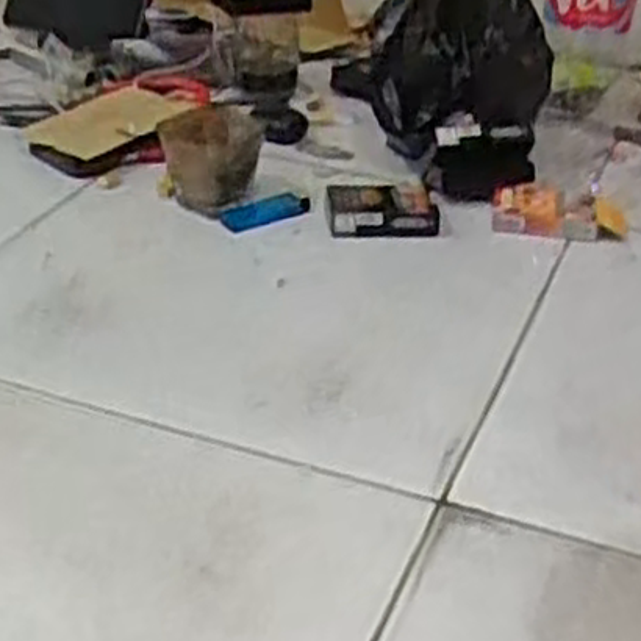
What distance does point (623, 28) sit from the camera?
1008 mm

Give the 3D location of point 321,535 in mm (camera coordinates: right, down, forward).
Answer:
(1, 120, 637)

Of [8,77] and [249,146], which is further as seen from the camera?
[8,77]

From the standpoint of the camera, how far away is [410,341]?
796 millimetres

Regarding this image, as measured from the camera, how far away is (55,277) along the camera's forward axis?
81.4cm

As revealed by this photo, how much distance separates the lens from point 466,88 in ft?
3.35

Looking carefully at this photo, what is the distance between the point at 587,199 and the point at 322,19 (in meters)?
0.43

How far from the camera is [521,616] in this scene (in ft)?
1.88

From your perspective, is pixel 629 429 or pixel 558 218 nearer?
pixel 629 429

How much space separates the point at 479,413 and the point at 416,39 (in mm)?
392

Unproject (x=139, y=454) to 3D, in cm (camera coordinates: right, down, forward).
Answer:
(-10.5, 7.9, 67.9)

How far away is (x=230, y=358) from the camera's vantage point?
2.482ft

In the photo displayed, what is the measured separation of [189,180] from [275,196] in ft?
0.26

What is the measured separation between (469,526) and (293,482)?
106mm

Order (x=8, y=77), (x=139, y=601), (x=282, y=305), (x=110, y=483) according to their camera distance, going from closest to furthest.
(x=139, y=601) < (x=110, y=483) < (x=282, y=305) < (x=8, y=77)

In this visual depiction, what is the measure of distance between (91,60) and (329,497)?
0.63m

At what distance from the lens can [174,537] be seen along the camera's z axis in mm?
625

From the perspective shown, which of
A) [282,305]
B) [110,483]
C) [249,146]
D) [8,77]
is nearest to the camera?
[110,483]

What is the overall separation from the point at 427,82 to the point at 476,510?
475 mm

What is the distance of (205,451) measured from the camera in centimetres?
68.5

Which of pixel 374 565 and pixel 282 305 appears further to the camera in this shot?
pixel 282 305

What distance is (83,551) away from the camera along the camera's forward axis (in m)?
0.61

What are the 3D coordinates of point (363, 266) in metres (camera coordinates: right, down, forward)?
(0.033, -0.041, 0.884)
